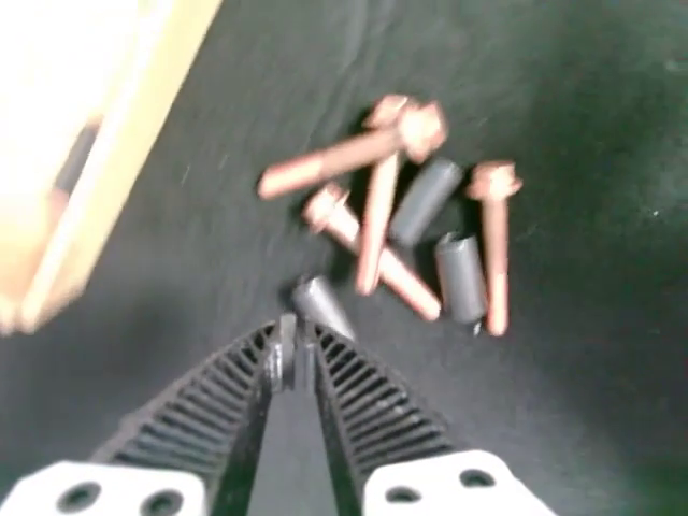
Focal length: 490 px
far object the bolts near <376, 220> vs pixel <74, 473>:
The bolts near <376, 220>
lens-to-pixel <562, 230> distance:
19.0 cm
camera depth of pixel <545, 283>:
19.7 cm
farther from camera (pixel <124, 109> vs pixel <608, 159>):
Pixel <608, 159>
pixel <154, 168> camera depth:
19.7 cm
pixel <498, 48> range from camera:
17.2 cm
